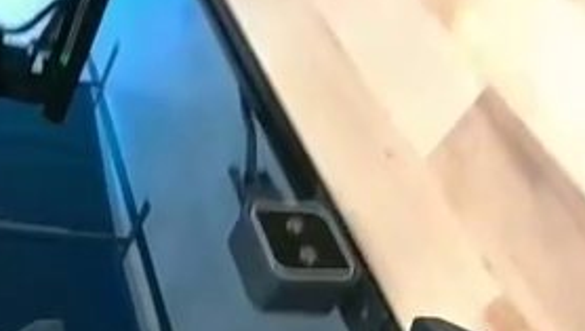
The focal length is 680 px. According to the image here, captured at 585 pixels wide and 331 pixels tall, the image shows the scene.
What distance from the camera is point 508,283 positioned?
0.267 metres

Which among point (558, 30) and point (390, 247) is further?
point (390, 247)

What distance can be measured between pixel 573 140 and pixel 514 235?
1.54 inches

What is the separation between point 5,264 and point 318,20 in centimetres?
206.1

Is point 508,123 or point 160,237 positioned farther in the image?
point 160,237

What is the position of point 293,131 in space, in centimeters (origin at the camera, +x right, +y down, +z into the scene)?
(-0.1, -1.8, 38.7)

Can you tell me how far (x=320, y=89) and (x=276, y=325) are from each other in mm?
1363

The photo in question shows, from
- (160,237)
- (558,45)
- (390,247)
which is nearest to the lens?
(558,45)

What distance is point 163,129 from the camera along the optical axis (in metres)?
2.398

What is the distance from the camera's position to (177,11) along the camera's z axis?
243.0 centimetres

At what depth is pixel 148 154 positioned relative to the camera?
97.25 inches

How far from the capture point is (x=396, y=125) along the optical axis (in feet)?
1.071

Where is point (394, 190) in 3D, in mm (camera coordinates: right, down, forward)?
(45, 12, 321)

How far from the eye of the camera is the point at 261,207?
0.321 m

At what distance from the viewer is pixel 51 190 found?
2.511m

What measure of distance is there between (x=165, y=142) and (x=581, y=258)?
219.1 cm

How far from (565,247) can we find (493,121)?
0.058 m

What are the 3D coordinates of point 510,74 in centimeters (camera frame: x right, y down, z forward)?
(8.1, -3.4, 28.2)

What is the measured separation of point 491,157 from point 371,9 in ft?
0.354

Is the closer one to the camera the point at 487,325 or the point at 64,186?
the point at 487,325

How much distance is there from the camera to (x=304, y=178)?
37.3 centimetres

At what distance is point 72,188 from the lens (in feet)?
8.475

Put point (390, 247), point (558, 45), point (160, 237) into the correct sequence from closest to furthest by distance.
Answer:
point (558, 45) < point (390, 247) < point (160, 237)
